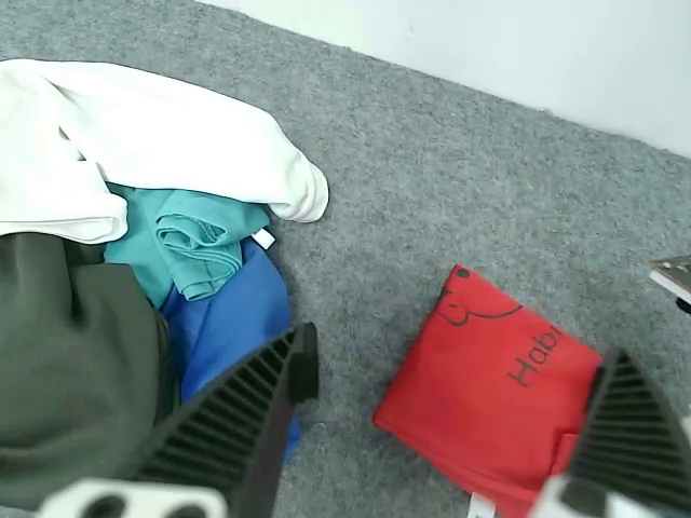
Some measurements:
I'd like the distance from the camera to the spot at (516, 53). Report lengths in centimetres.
about 45.3 cm

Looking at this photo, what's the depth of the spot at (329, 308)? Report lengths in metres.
about 0.355 m

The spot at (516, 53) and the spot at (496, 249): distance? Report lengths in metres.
about 0.189 m

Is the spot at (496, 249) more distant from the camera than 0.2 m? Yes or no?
yes

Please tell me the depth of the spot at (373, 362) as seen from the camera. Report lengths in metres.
about 0.346 m

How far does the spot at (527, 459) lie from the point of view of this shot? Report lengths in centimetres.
about 31.5 cm

